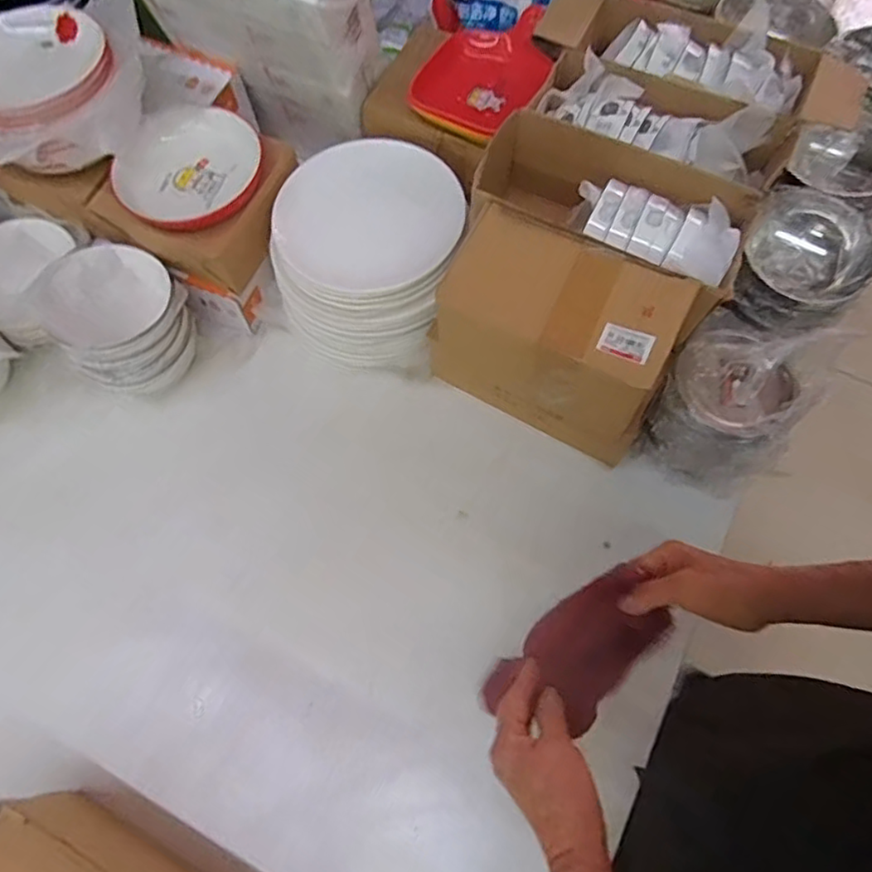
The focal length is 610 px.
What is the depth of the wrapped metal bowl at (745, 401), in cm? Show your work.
Opposite edges: (796, 333), (713, 493)
Physical size ≈ 20.4 cm
Apparent size = √((796 - 713)² + (493 - 333)²) = 180 px
Depth = focal length × physical size / apparent size = 610 × 20.4 / 180 = 69.1 cm
